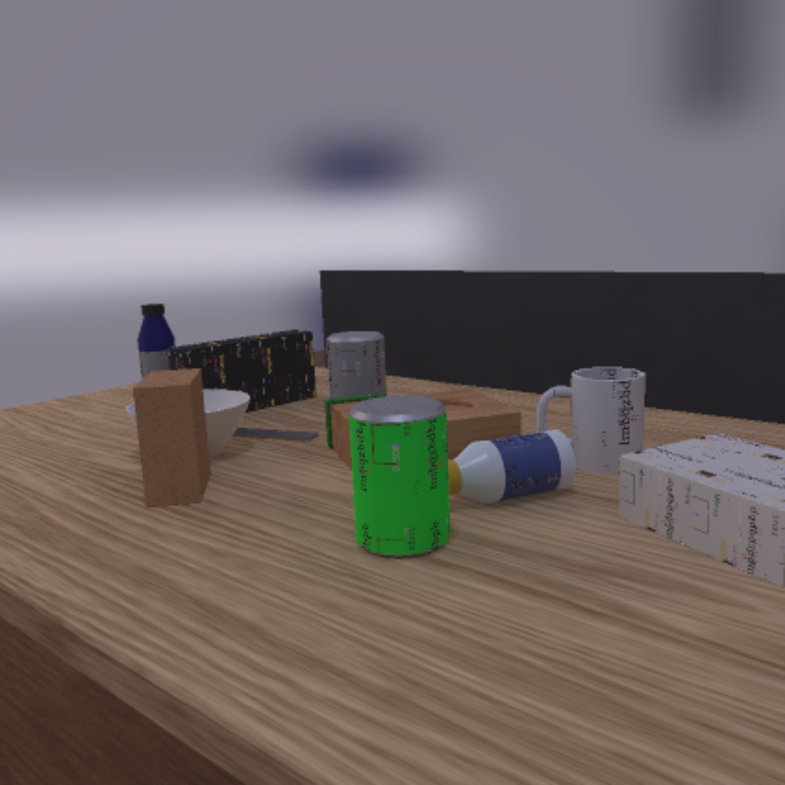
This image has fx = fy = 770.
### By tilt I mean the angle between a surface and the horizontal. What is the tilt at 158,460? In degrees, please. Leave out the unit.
90

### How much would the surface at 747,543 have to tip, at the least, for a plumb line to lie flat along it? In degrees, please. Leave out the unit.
0

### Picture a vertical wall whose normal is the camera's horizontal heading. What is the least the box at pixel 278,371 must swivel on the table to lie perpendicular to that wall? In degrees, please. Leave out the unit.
48

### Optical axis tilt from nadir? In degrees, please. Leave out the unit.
78

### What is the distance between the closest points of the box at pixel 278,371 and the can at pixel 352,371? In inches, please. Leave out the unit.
4.5

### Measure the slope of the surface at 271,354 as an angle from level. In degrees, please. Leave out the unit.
90

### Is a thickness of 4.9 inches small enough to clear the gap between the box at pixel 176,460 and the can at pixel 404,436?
yes

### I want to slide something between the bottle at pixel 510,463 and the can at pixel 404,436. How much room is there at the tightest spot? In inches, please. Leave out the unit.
1.1

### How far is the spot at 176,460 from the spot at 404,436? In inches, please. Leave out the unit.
10.2

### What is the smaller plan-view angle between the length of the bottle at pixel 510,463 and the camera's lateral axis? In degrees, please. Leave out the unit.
20

